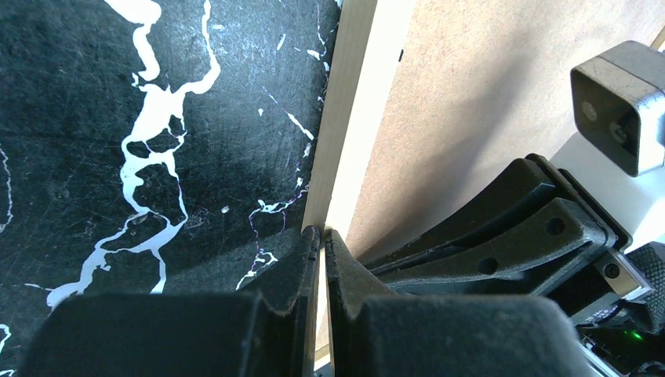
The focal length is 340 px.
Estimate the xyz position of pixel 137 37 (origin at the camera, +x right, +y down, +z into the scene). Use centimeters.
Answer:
(-4.3, -3.6, 7.7)

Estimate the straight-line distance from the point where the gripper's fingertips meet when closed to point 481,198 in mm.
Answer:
88

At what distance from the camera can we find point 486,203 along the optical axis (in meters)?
0.17

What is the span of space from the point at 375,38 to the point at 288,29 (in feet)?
0.09

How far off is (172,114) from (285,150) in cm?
4.2

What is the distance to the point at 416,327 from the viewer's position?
3.2 cm

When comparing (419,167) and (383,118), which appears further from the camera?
(419,167)

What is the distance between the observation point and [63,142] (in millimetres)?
81

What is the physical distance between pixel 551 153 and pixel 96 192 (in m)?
0.31

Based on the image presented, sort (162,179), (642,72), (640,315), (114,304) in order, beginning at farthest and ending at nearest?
1. (640,315)
2. (642,72)
3. (162,179)
4. (114,304)

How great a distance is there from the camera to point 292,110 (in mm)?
115

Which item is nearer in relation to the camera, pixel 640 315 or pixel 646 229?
pixel 646 229

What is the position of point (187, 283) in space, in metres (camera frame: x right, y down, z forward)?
(-0.056, 0.037, 0.136)

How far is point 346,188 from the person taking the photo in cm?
13.7

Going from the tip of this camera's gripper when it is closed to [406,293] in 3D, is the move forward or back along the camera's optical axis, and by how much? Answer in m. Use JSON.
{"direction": "forward", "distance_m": 0.030}

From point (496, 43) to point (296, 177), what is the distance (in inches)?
4.14

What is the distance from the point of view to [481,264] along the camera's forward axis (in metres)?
0.16

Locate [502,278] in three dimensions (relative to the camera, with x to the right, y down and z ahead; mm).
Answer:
(85, 42, 163)

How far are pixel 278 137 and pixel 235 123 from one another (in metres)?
0.02

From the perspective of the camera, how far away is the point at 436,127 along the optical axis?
0.16 m

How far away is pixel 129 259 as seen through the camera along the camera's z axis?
11.2 centimetres

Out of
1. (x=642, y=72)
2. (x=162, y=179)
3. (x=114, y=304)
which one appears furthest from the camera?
(x=642, y=72)

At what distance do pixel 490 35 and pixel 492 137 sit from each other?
7.3 centimetres

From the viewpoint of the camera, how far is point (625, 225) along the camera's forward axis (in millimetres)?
144

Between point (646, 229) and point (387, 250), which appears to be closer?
point (646, 229)

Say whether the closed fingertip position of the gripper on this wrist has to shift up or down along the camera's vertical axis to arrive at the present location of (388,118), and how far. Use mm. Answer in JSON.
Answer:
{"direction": "up", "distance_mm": 47}

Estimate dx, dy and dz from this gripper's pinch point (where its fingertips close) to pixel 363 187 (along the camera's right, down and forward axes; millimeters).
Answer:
(19, -20, 6)
